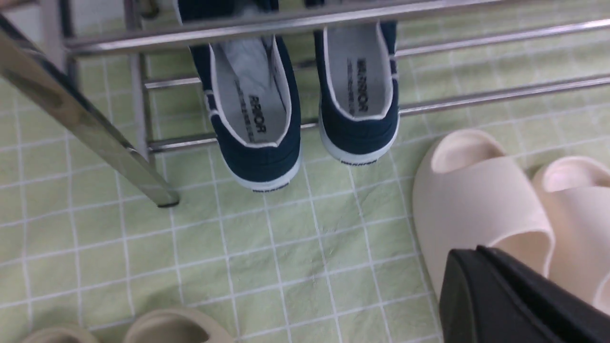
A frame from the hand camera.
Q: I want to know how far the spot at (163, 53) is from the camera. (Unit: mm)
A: 484 millimeters
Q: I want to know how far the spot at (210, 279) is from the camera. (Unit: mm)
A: 424 millimeters
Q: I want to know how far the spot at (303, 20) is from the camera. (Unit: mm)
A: 254 millimeters
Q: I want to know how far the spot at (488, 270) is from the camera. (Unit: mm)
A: 103 millimeters
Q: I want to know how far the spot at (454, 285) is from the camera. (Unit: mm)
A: 106 millimeters
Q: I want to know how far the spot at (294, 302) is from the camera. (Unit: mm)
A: 422 millimeters
